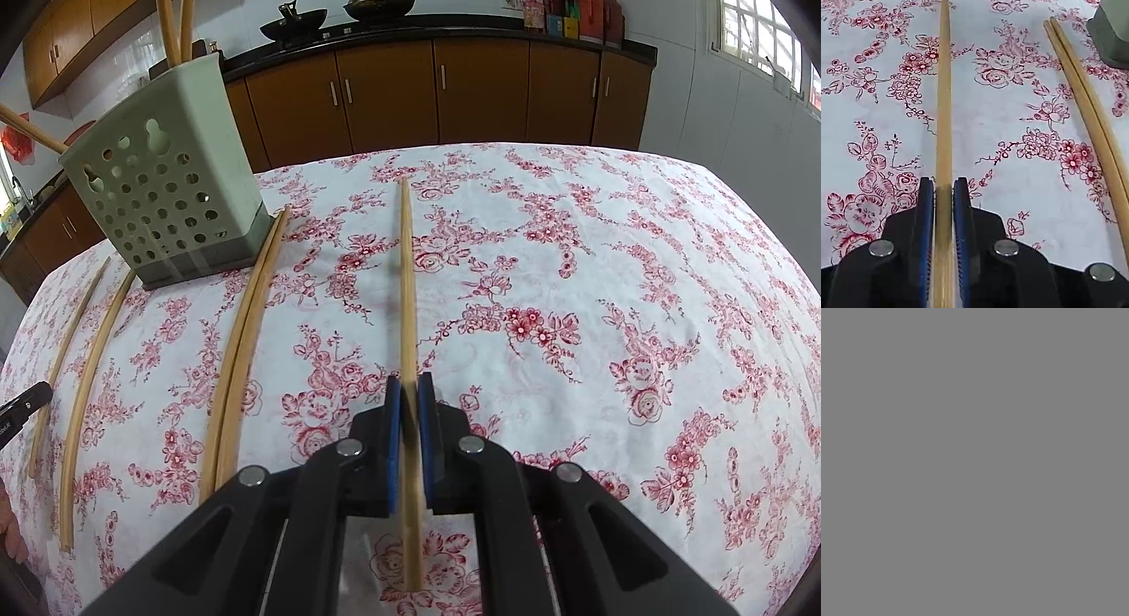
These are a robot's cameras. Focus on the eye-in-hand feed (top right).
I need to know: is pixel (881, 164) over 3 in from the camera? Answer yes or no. yes
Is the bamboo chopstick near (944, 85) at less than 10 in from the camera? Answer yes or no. yes
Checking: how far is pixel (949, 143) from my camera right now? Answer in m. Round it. 0.14 m
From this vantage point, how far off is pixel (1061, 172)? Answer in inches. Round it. 6 in
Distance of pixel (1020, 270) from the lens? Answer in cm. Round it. 7 cm
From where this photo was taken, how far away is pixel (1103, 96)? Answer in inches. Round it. 7 in
